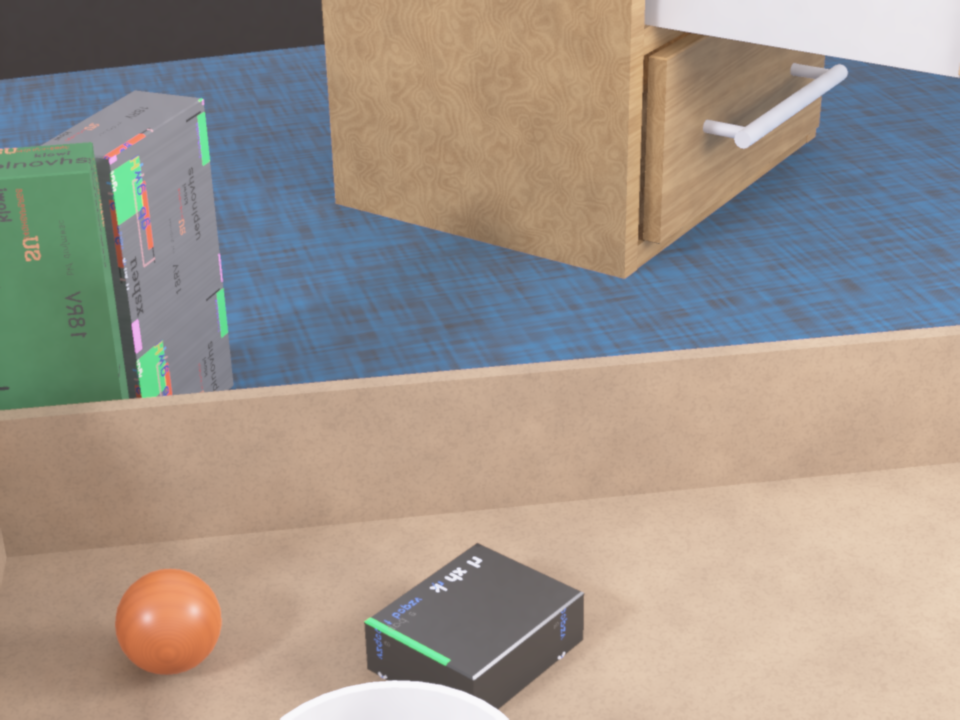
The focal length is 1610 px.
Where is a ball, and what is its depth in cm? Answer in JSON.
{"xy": [168, 621], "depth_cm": 63.8}
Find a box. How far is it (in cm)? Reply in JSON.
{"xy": [476, 627], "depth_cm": 64.4}
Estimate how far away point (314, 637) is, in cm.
68.2
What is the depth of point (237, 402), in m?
0.718
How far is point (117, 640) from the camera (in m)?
0.683
